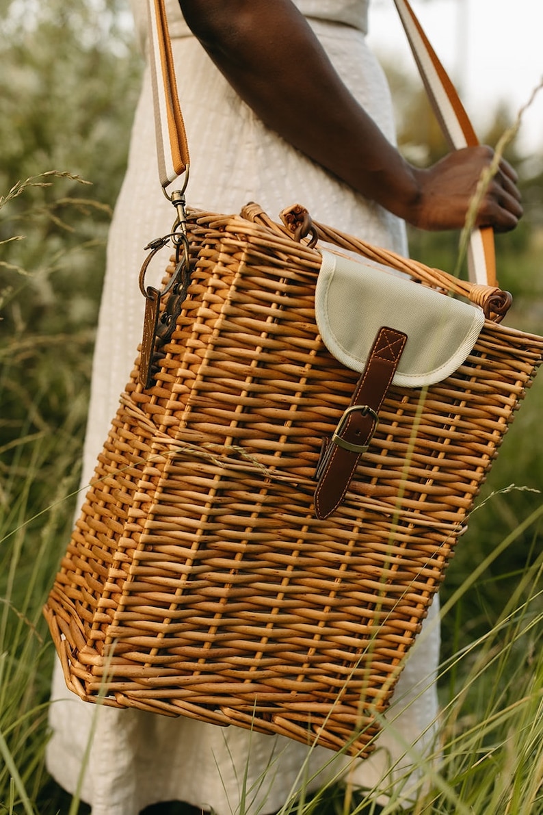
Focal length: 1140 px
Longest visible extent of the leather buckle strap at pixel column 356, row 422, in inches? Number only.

6

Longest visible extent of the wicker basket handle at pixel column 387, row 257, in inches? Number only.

8

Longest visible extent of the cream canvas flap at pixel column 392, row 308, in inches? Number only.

5

